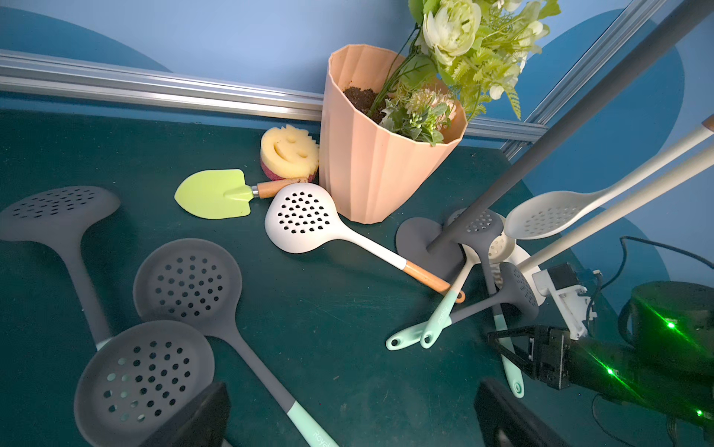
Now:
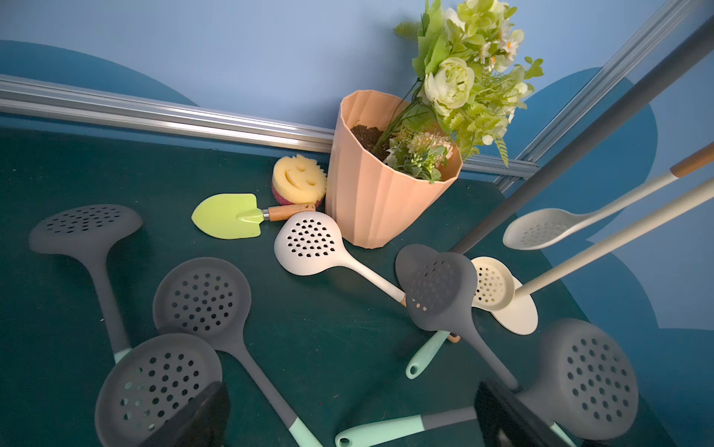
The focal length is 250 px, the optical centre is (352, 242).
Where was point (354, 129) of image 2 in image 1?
[346, 91]
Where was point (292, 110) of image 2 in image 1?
[277, 74]
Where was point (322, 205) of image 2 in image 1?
[316, 179]
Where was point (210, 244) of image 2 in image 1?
[196, 225]
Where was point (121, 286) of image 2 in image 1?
[101, 273]
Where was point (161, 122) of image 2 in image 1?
[137, 92]
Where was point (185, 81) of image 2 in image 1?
[153, 43]
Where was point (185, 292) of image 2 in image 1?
[169, 276]
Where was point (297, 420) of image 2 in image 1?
[295, 404]
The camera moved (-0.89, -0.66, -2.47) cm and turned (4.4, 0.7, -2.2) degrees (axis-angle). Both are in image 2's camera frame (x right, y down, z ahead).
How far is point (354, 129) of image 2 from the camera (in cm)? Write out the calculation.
In image 1: (346, 91)
Lens distortion: small, but non-square pixels can throw off triangulation
Depth by eye ≈ 42.2 cm
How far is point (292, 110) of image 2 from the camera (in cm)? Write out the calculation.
In image 1: (277, 74)
Lens distortion: small, but non-square pixels can throw off triangulation
Depth by eye ≈ 44.1 cm
